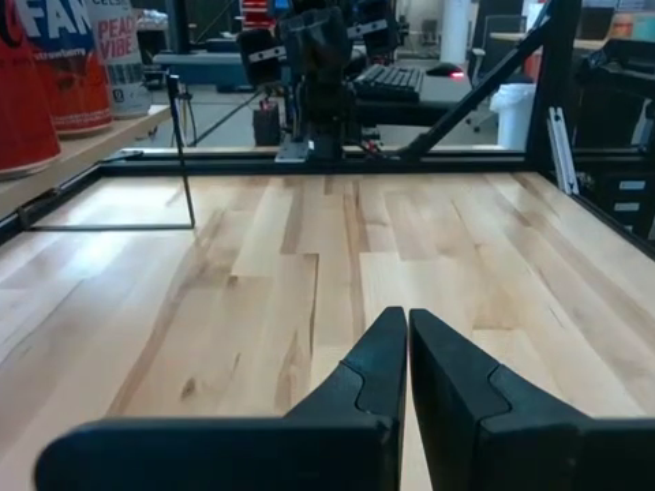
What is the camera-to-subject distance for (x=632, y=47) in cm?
77.3

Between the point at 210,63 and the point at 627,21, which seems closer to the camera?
the point at 210,63

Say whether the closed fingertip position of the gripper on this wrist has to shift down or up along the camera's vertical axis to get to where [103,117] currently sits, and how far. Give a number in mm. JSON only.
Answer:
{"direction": "up", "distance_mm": 123}

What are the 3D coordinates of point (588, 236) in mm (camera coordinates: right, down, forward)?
(315, -11, 506)

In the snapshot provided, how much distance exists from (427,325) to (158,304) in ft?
1.201

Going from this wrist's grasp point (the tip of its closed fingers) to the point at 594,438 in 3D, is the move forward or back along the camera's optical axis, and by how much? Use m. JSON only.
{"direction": "back", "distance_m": 0.075}

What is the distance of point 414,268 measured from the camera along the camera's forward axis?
0.454m

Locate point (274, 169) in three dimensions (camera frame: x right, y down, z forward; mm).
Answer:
(-85, -125, 742)

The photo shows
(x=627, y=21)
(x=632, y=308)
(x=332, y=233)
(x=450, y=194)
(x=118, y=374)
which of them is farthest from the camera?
(x=627, y=21)

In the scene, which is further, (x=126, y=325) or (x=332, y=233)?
(x=332, y=233)

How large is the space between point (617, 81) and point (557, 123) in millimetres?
234

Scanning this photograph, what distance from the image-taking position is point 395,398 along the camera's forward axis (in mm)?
62

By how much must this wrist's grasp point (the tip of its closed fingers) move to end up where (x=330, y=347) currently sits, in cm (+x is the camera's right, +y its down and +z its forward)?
(-1.7, 6.0, 24.0)

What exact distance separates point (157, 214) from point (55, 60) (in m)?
0.283

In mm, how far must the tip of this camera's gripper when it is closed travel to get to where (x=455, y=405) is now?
42

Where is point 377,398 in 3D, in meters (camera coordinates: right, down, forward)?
(0.007, 0.022, 0.062)

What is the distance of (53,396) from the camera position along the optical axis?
31.6 cm

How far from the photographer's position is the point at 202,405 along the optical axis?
0.302 m

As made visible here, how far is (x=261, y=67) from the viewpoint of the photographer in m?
0.556

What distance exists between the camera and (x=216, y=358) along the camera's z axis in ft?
1.127

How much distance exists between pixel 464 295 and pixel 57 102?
367 millimetres

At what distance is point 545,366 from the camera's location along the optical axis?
316 millimetres

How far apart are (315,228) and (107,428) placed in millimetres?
514

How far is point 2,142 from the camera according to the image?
0.846 ft

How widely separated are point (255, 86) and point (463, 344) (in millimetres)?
543

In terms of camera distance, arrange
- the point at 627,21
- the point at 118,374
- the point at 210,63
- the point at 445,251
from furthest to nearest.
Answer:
the point at 627,21
the point at 210,63
the point at 445,251
the point at 118,374

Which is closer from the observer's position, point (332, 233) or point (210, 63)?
point (332, 233)
